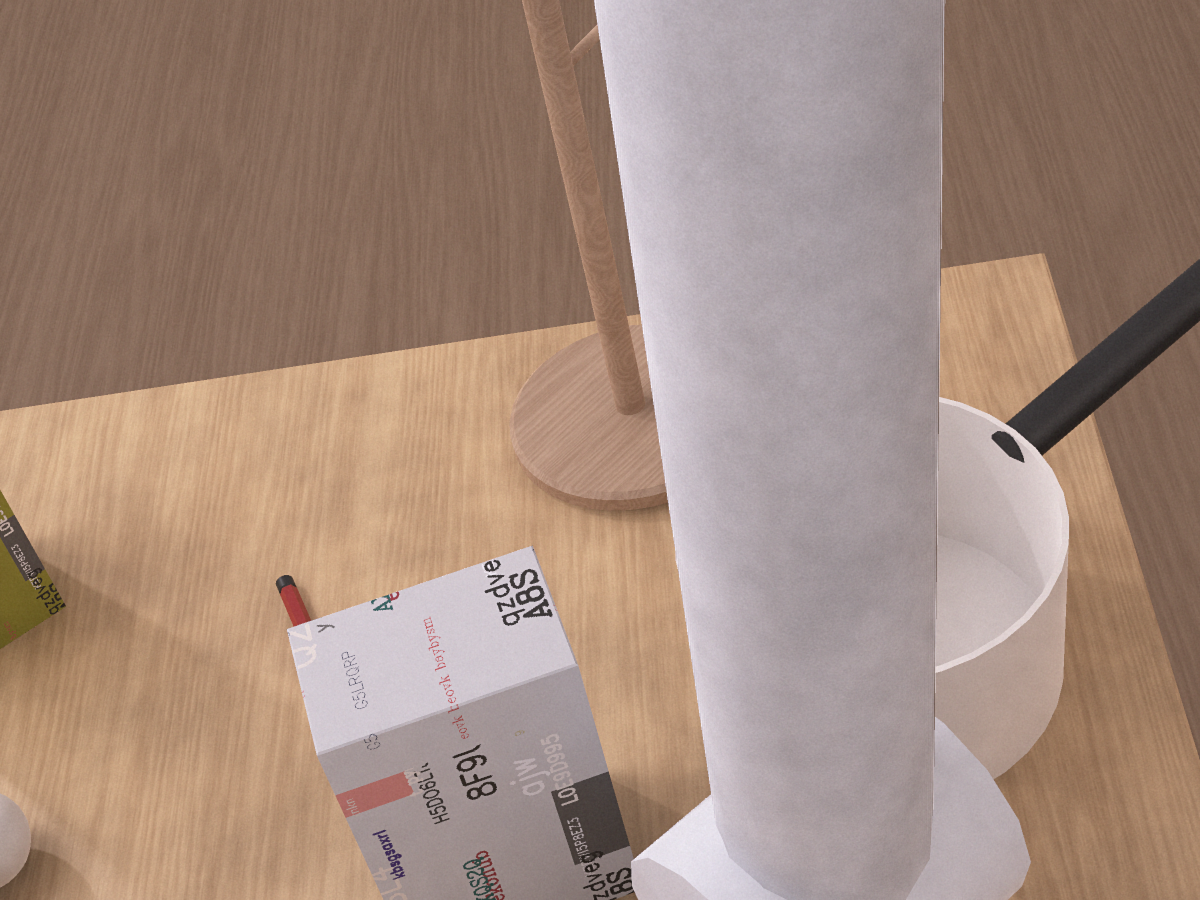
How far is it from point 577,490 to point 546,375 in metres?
0.091

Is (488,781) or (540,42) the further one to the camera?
(540,42)

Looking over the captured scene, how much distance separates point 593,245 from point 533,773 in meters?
0.294

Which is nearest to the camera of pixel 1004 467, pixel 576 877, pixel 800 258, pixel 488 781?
pixel 800 258

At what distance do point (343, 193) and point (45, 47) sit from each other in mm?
634

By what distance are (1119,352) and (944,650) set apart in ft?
0.520

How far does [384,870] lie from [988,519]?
334 millimetres

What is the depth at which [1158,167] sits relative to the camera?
2119 mm

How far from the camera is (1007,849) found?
2.321 feet

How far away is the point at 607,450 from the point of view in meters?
1.023

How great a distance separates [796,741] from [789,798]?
0.035 metres

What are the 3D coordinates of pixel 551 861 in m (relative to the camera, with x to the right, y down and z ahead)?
(-0.020, 0.172, 0.816)

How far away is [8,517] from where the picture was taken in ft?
3.207

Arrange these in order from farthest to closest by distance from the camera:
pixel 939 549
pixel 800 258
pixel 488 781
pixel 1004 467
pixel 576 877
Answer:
pixel 939 549, pixel 1004 467, pixel 576 877, pixel 488 781, pixel 800 258

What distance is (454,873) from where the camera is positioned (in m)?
0.802

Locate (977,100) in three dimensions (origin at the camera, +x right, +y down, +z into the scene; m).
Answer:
(0.437, -0.404, 2.257)

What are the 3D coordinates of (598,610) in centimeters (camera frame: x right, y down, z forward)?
(-0.1, 7.9, 96.6)

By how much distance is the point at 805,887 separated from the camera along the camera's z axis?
0.661 metres

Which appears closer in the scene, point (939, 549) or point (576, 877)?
point (576, 877)

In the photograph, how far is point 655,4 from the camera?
401mm

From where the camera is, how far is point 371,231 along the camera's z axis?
2279 mm

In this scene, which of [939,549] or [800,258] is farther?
[939,549]

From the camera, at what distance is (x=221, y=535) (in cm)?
104.8
